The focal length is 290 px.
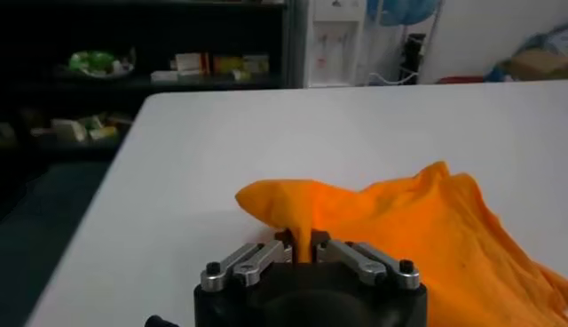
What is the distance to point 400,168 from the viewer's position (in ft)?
1.28

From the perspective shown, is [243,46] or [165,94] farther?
[243,46]

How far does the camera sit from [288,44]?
63.44 inches

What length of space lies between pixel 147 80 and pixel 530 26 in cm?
255.3

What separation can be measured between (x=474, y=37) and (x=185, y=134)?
228.9 cm

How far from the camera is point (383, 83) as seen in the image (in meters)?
2.02

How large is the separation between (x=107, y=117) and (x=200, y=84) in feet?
2.16

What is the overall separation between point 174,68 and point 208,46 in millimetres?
231

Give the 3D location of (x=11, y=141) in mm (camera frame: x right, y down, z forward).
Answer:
(-1476, -131, 1546)

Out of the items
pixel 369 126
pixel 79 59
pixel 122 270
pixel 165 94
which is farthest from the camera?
pixel 79 59

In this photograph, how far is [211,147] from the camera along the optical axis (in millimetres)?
420

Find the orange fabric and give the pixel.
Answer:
(302, 233)

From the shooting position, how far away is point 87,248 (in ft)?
0.89

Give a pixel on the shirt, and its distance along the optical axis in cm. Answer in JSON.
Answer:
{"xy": [426, 231], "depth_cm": 28.2}

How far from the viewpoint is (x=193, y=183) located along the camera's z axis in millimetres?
353

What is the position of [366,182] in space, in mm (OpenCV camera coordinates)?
(100, 20, 365)

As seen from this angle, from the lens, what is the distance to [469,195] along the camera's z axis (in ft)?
1.02

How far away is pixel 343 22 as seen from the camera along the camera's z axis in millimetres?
1420

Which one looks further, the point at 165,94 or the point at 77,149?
the point at 77,149
